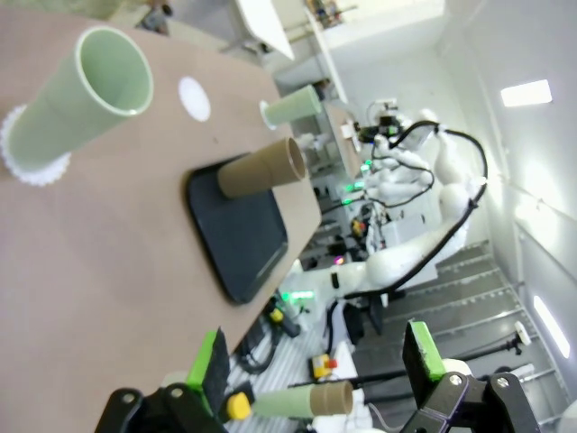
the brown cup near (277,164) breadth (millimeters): 70
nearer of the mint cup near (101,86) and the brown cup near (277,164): mint cup
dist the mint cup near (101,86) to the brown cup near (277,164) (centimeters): 34.6
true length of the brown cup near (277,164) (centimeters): 16.9
